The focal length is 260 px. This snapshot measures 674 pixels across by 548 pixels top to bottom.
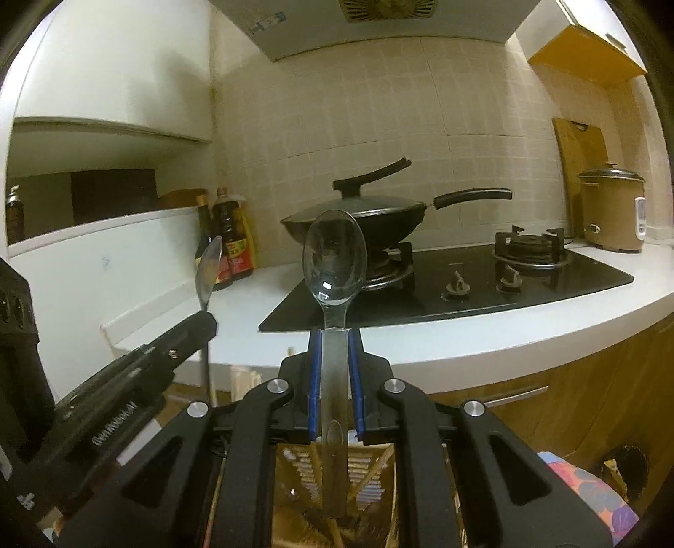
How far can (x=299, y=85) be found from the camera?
2.347 ft

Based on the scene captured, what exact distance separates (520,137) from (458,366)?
861 mm

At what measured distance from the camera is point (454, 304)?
1.168 feet

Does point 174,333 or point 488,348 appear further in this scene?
point 488,348

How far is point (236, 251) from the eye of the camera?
74.4 cm

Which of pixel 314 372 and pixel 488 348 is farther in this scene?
pixel 488 348

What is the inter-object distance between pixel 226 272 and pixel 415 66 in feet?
2.998

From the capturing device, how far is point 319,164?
31.07 inches

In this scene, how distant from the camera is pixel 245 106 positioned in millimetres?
760

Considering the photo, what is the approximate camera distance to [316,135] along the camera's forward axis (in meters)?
0.762

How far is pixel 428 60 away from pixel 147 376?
1.022 meters

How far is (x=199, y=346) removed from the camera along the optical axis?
0.132 metres

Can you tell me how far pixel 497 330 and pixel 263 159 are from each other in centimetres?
84.5

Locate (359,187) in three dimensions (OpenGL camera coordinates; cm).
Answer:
(5.0, 19.1, -54.2)

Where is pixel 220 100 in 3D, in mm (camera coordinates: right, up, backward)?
(-449, 675, -763)

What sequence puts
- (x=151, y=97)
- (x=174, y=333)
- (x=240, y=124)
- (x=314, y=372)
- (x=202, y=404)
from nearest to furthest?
(x=202, y=404) < (x=314, y=372) < (x=174, y=333) < (x=151, y=97) < (x=240, y=124)

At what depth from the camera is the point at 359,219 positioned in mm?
422

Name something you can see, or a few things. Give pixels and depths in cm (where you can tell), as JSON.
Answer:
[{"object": "stove", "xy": [455, 278], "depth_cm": 37.5}, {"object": "utensil basket", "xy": [370, 475]}]
